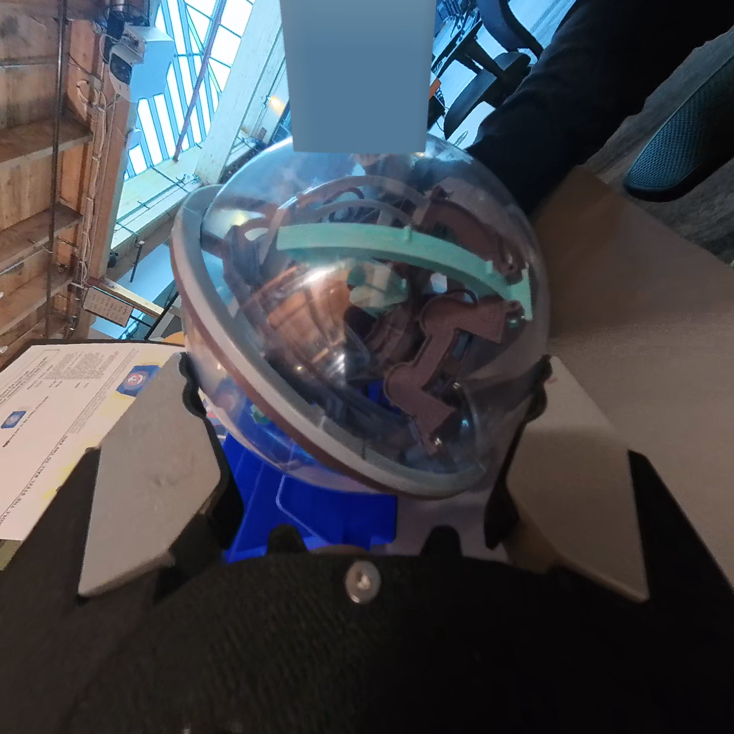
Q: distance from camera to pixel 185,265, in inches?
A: 3.5
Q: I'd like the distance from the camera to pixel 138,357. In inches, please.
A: 18.9
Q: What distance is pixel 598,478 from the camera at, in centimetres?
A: 7.1
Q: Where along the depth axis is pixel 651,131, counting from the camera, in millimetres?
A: 1224
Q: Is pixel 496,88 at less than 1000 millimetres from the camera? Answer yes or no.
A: no
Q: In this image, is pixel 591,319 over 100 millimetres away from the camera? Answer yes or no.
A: yes
